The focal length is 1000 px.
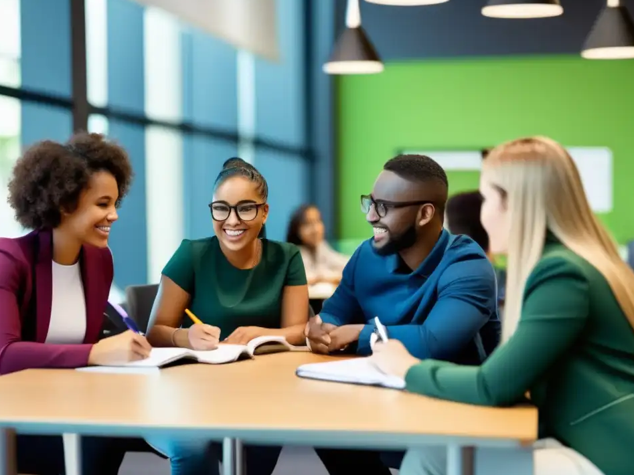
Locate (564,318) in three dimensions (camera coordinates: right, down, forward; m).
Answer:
(0.49, 0.16, 1.97)

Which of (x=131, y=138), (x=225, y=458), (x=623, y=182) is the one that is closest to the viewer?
(x=225, y=458)

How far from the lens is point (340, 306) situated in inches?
113

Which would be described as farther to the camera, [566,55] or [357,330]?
[566,55]

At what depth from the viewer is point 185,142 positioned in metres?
6.63

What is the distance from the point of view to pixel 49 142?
2.89 metres

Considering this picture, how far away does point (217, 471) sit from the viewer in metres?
2.73

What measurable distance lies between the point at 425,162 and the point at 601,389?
35.4 inches

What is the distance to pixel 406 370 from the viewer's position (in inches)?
85.5

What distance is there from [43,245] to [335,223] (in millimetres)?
7785

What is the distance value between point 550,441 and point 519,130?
27.1 feet

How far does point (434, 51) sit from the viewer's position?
10.1 m

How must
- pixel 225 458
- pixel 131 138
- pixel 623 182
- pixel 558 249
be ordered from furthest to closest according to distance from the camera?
pixel 623 182 > pixel 131 138 > pixel 225 458 > pixel 558 249

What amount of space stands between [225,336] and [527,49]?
7702 mm

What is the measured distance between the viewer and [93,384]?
7.53 feet

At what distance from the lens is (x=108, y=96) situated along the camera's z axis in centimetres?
549

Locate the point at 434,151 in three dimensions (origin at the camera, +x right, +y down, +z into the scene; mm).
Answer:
(1201, -877, 10238)

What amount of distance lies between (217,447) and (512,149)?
46.4 inches

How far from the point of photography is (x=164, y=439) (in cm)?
269

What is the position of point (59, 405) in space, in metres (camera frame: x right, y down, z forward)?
(-0.52, 0.34, 2.03)

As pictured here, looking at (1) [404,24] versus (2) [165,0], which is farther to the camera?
(1) [404,24]

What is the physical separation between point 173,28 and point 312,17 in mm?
4150

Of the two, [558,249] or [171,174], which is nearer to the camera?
[558,249]
